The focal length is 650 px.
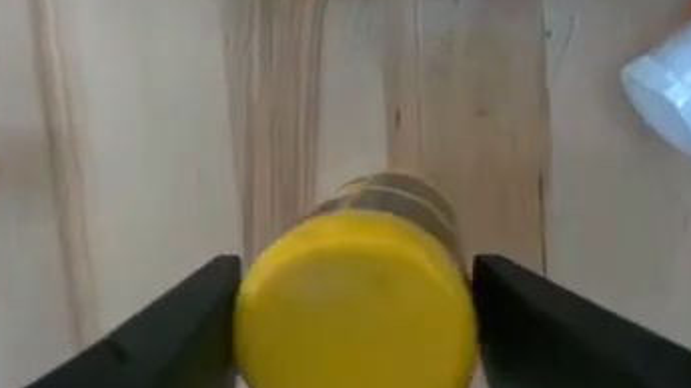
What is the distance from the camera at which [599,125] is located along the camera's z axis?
0.589 ft

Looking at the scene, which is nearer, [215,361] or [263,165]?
[215,361]

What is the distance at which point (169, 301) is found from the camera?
3.36 inches

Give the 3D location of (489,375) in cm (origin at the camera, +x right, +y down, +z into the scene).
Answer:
(2.2, 2.7, 10.1)

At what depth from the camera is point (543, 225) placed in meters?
0.185

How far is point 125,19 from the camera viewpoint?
0.182m

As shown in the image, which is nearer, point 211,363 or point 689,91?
point 211,363

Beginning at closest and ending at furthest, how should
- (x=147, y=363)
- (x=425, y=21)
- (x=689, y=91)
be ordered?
1. (x=147, y=363)
2. (x=689, y=91)
3. (x=425, y=21)

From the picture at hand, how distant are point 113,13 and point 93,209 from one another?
2.30 inches

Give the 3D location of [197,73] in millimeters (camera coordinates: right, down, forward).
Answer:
(-43, -35, 183)

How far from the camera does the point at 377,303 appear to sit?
0.275 feet

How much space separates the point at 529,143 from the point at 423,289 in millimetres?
109

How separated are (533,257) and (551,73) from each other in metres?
0.051

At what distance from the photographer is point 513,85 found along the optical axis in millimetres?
179

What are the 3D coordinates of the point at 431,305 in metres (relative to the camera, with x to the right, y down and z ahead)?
(0.011, 0.014, 0.084)

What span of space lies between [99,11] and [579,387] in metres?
0.162

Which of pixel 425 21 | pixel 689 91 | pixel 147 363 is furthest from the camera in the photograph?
pixel 425 21

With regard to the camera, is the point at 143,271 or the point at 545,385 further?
the point at 143,271

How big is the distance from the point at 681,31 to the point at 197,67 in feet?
0.407

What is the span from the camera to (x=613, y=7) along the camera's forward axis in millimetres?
174

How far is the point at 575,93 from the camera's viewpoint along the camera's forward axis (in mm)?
178

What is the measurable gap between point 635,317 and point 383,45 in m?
0.103

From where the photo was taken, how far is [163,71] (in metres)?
0.184
